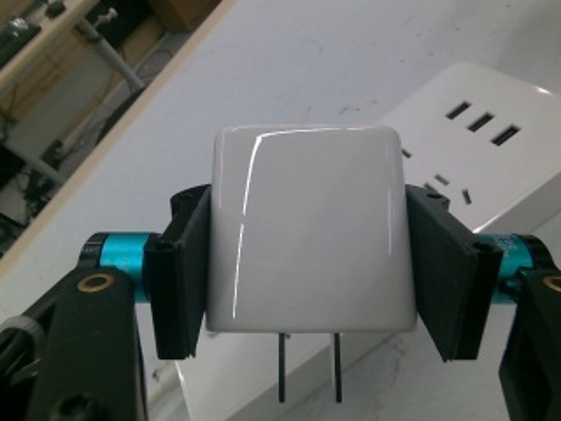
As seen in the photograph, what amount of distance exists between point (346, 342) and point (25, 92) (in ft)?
7.467

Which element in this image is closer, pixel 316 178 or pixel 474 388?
pixel 316 178

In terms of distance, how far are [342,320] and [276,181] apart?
0.036 meters

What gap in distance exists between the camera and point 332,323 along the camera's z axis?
0.088 metres

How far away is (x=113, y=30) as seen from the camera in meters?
2.275

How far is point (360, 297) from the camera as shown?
0.088 metres

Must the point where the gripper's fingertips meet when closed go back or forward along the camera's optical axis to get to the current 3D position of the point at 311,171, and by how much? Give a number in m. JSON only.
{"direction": "back", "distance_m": 0.022}

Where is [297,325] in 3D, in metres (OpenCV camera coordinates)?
(0.004, 0.027, 0.088)

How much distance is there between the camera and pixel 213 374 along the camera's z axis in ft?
0.551

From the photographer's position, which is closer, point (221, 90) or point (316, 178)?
point (316, 178)

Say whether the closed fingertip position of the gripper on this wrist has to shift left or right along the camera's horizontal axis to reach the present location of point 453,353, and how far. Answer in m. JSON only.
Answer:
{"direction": "right", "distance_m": 0.026}

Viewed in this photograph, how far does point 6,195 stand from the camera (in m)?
2.227

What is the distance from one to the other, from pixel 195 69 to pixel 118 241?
1.272 ft

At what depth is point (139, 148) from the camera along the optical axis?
381 mm

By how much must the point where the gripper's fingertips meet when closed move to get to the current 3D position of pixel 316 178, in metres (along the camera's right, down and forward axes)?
(0.002, -0.015, -0.022)

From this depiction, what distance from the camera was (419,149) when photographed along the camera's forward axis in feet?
0.613

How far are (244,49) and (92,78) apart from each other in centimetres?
163.1

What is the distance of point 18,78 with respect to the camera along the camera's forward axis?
44.07 inches

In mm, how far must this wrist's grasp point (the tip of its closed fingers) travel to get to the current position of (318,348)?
64

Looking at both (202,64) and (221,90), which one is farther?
(202,64)

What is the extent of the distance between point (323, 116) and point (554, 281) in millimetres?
228

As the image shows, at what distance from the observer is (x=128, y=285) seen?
0.224 feet

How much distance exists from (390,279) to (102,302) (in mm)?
60

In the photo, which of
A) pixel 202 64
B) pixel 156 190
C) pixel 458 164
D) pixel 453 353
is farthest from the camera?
pixel 202 64

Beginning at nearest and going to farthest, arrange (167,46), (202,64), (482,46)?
(482,46), (202,64), (167,46)

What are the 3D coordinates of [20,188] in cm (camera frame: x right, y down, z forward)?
(-153.3, -12.9, 219.0)

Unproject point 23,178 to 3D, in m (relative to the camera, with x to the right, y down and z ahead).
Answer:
(-1.552, -0.196, 2.249)
